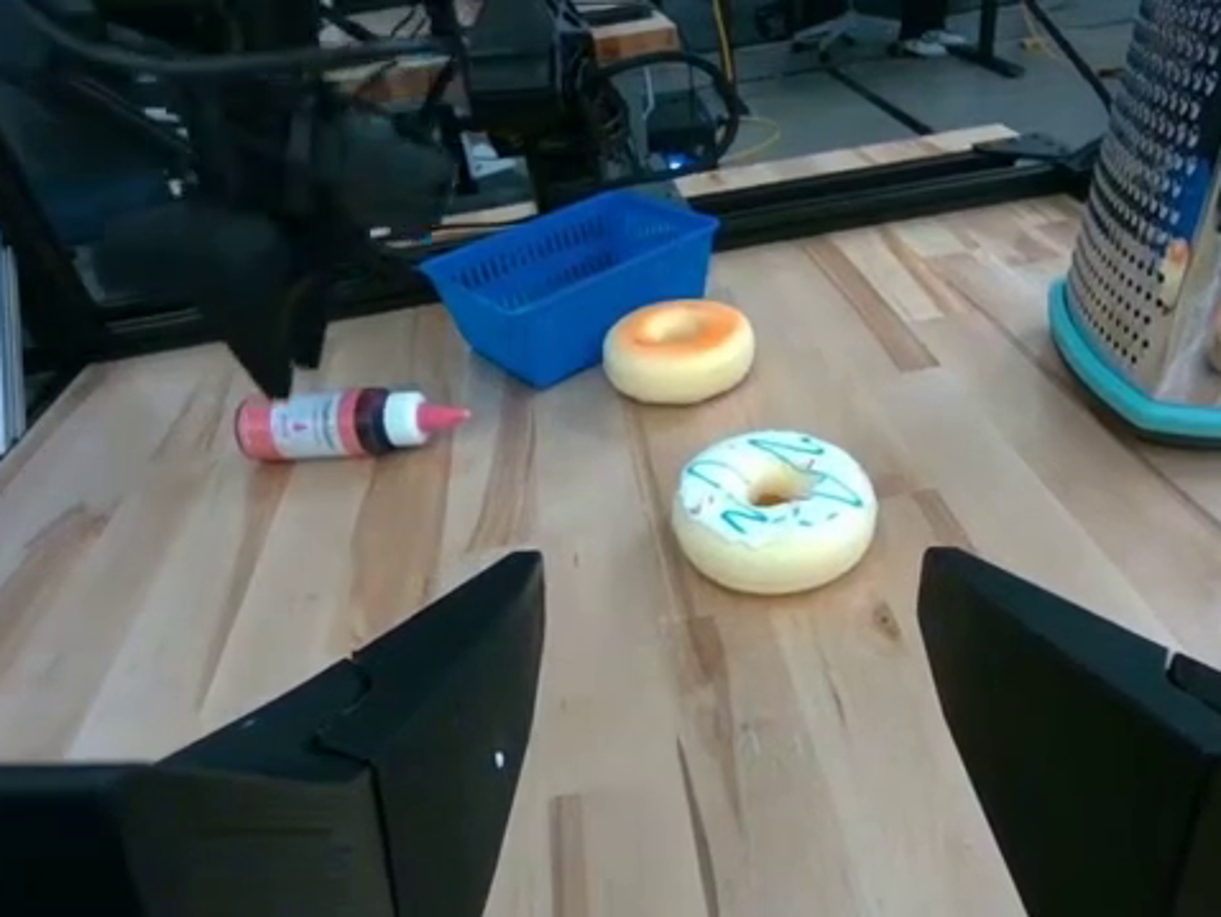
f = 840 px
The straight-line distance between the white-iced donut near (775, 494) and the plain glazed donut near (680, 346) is 0.124 m.
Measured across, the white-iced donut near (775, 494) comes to 0.079 m.
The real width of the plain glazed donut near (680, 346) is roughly 0.079 m.
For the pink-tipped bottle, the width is 0.034 m.
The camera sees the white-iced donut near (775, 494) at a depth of 0.344 m.
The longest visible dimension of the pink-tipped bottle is 0.120 m.
